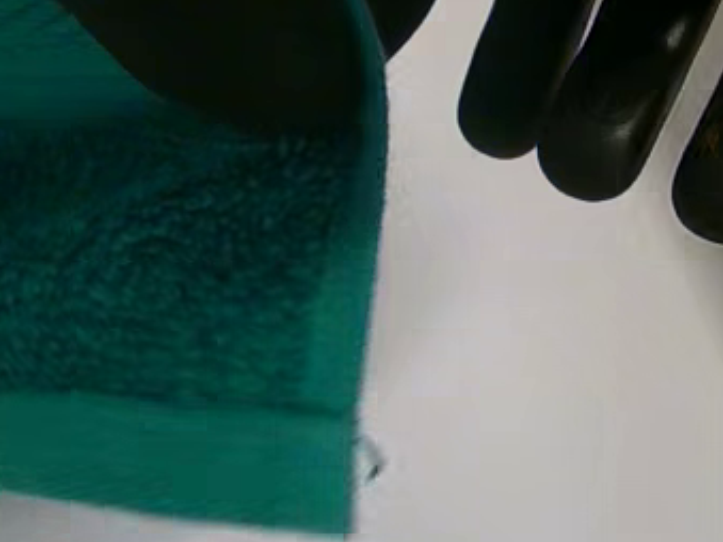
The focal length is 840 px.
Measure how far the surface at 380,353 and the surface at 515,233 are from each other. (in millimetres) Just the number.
124
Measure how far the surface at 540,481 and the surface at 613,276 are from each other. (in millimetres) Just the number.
150
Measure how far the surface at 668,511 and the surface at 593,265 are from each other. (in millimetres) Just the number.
150
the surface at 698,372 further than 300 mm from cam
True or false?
true
